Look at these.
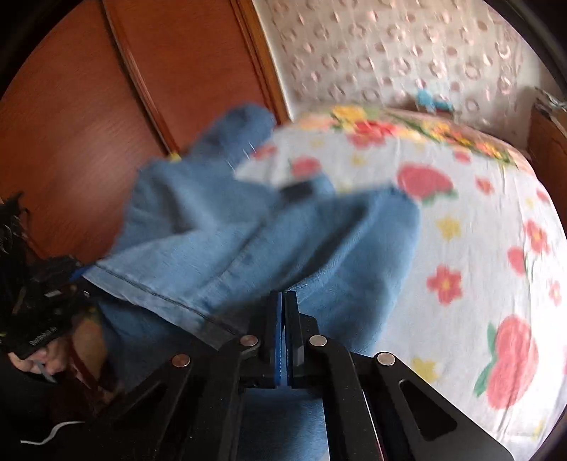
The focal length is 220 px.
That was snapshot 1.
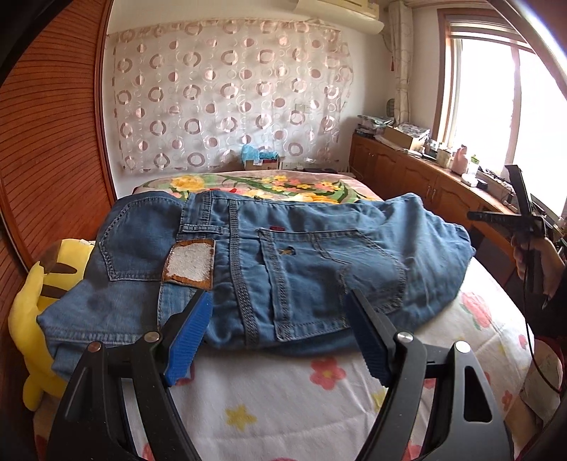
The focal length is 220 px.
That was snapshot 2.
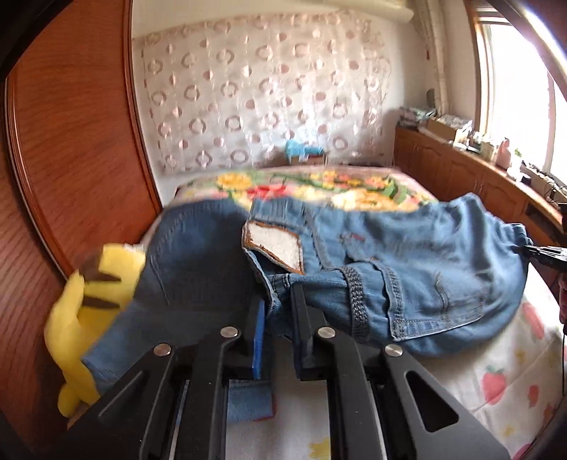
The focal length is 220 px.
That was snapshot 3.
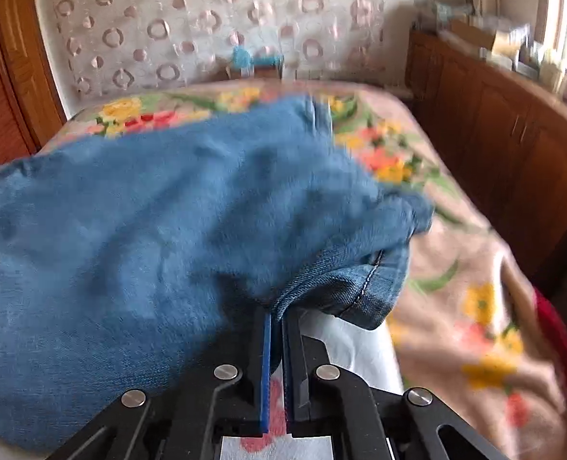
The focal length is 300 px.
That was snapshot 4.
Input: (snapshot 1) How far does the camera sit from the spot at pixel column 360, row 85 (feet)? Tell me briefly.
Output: Looks like 5.2 feet.
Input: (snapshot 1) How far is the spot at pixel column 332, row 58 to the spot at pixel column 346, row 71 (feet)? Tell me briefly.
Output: ~0.6 feet
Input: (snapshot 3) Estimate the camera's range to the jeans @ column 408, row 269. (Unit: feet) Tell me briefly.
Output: About 0.7 feet from the camera.
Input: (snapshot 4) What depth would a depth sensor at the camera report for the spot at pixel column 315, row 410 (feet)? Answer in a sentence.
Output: Its depth is about 0.2 feet.
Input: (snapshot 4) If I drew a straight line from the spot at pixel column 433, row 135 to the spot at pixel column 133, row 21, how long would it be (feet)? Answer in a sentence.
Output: My estimate is 6.4 feet.
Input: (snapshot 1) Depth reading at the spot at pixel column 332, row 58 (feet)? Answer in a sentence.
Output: It's roughly 4.9 feet from the lens.
